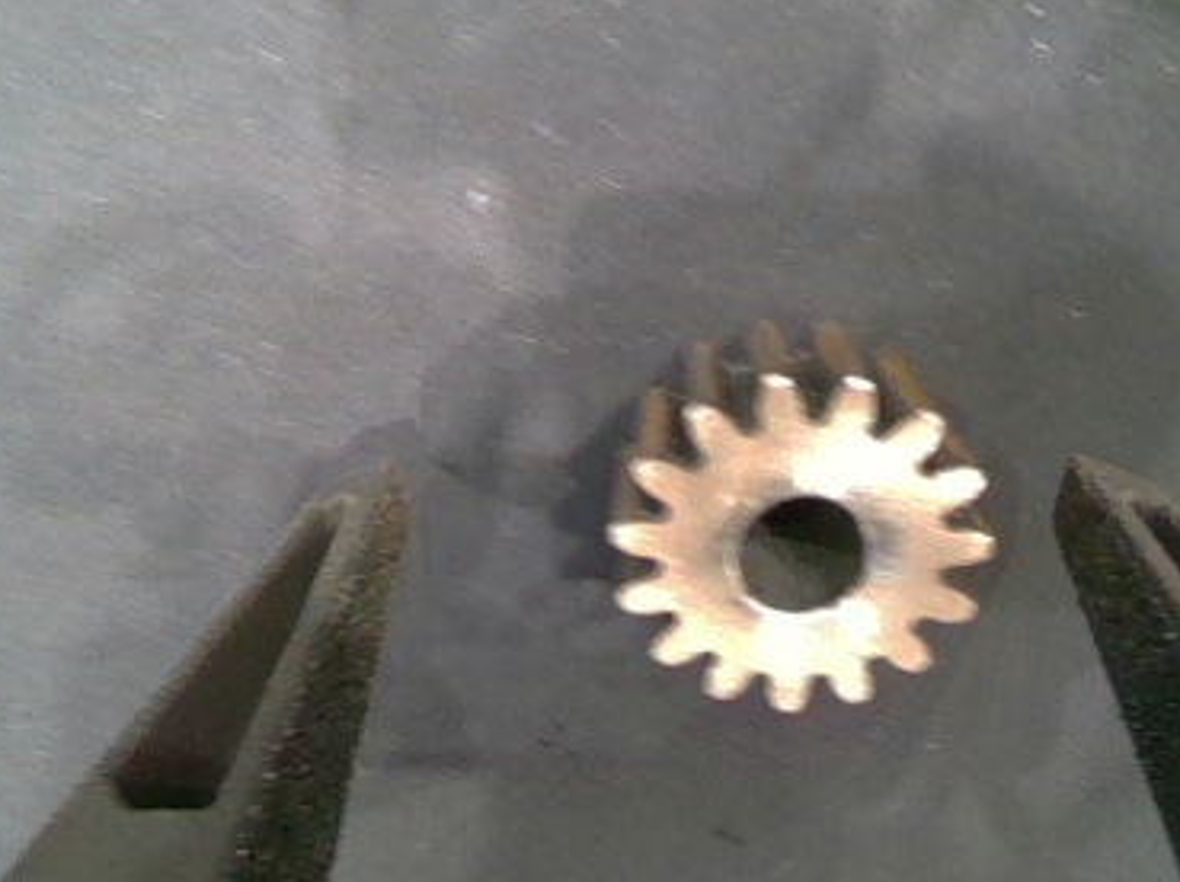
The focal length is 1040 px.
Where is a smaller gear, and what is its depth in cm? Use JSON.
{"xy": [753, 570], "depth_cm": 11.8}
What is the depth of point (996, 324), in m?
0.126
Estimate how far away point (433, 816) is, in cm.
16.3
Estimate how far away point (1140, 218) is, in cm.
12.0
